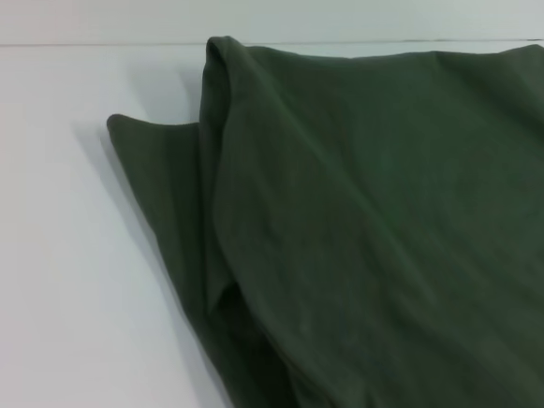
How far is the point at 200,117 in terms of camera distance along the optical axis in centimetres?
30.6

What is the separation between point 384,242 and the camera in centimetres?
28.3

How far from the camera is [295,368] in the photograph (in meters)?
0.232

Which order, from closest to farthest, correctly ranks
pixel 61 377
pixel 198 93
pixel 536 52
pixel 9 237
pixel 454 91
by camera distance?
pixel 61 377, pixel 9 237, pixel 198 93, pixel 454 91, pixel 536 52

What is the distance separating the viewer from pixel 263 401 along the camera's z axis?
22.6cm

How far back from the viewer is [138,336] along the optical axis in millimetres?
228

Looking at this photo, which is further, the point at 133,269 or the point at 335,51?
the point at 335,51

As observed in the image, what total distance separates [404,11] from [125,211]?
12.12 inches

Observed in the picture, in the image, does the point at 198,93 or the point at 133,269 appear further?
the point at 198,93

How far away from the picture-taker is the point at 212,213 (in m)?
0.269

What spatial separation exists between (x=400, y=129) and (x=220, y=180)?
0.437 feet

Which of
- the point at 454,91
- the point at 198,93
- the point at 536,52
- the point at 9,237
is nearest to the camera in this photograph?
the point at 9,237

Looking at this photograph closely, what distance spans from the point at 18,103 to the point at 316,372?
19.4 cm

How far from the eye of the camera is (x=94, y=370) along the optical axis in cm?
21.5

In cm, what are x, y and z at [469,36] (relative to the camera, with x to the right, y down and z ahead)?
(16.0, -13.6, 46.8)

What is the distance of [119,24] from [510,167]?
25.7cm

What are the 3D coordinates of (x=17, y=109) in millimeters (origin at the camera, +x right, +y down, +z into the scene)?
(-125, -46, 284)

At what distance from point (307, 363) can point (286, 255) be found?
0.052 metres

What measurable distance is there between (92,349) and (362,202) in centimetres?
14.8

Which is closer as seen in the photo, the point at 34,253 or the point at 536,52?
the point at 34,253

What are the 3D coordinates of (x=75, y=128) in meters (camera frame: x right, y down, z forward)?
(-0.098, -0.038, 0.287)

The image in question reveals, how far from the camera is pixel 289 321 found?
244 mm

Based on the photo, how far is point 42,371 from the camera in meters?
0.210
